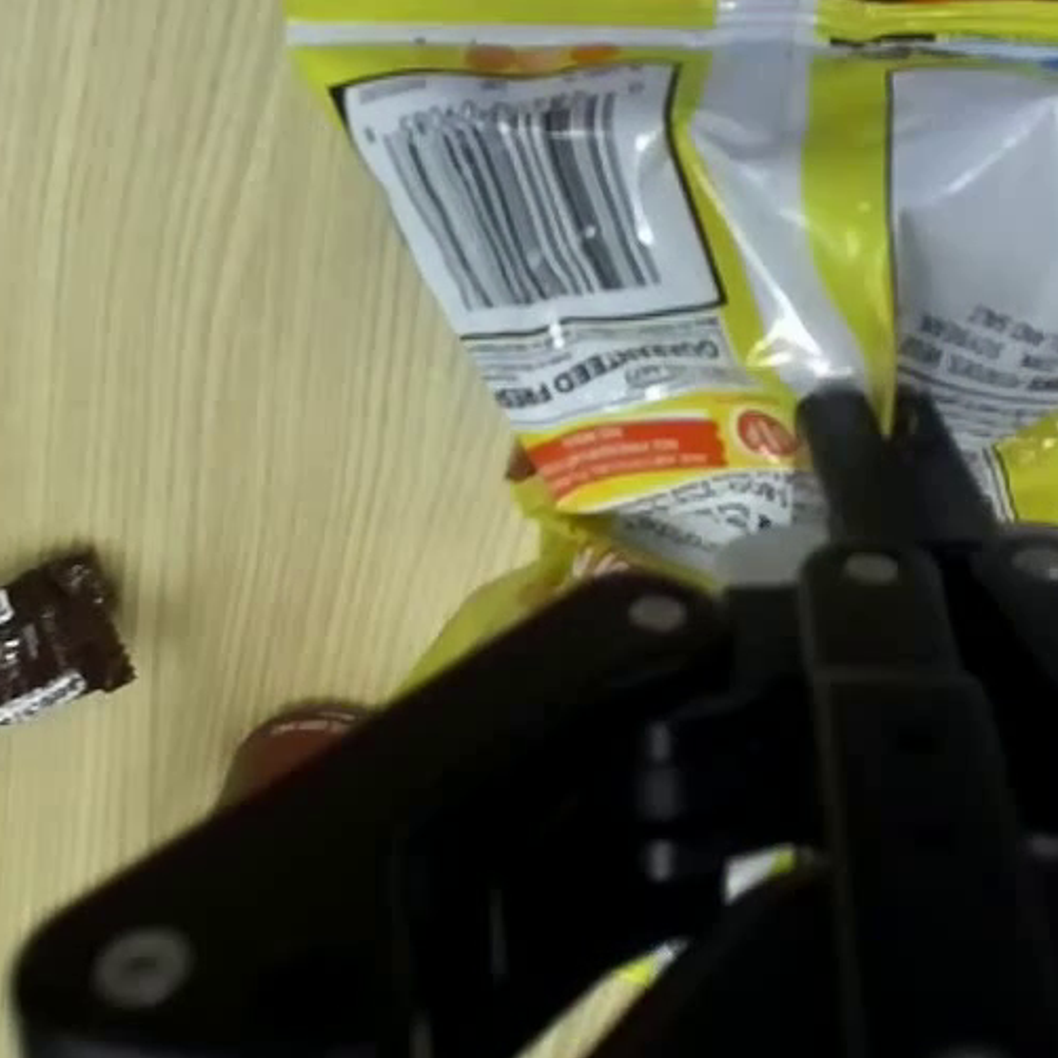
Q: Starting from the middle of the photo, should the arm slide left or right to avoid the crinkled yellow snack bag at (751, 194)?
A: left
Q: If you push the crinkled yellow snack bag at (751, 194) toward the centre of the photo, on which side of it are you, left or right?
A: right
